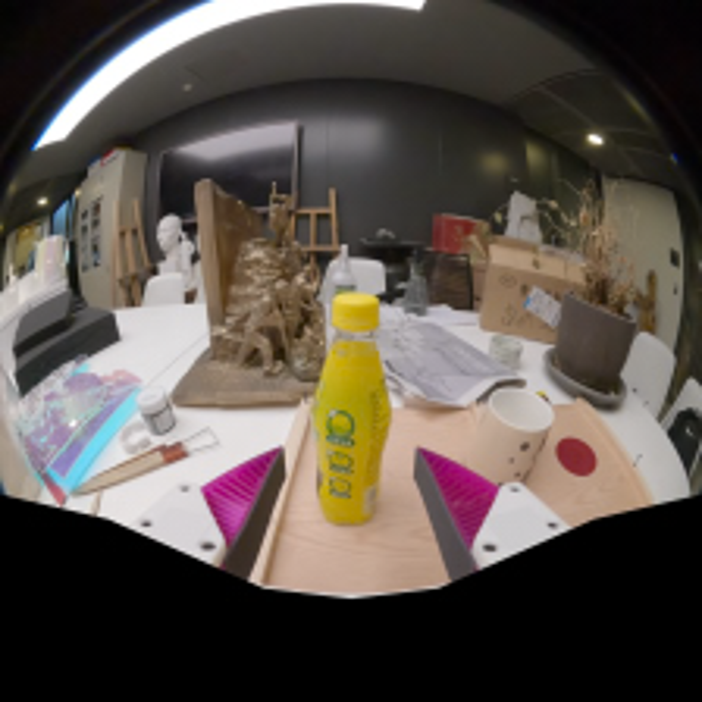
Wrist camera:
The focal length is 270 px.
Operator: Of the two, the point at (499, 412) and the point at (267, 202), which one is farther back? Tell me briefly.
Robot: The point at (267, 202) lies farther out.
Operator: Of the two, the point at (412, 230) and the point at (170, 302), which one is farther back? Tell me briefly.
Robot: The point at (412, 230) lies farther out.
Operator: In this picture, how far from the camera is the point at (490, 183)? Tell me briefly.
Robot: The point at (490, 183) sits about 2.04 m away.
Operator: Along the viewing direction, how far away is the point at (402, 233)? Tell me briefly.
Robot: Roughly 2.26 m.
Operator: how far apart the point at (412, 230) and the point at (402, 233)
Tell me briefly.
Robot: About 0.09 m apart.
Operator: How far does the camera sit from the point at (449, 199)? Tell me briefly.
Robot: Its depth is about 2.12 m.
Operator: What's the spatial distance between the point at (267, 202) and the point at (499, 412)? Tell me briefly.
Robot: Estimated: 2.39 m.
